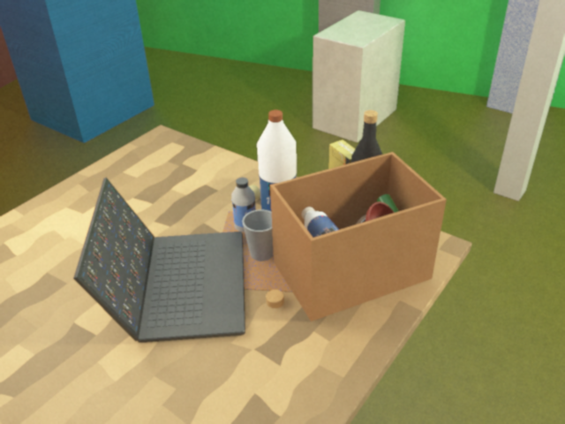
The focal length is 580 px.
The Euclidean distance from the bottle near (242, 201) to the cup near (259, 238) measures 0.13 metres.
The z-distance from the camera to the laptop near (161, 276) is 1.31 metres.
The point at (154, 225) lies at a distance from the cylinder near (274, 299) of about 0.42 metres.
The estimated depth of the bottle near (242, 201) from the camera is 1.39 metres.
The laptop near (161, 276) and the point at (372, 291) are 0.47 metres apart.
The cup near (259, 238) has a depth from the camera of 1.31 metres.
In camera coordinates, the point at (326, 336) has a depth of 1.18 metres.
